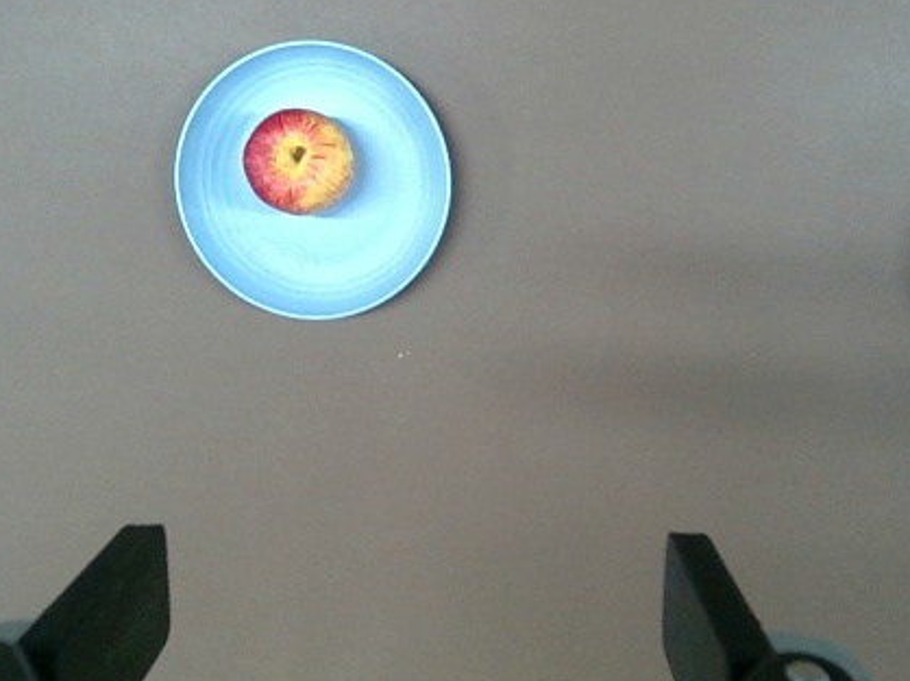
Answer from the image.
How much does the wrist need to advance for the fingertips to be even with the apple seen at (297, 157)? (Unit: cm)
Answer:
41
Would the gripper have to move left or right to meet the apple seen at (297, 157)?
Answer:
left
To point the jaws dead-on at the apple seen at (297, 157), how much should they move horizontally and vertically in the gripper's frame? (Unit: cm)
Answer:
11 to the left, 10 up
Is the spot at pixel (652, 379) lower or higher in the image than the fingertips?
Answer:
higher
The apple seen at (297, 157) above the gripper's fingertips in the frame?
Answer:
yes
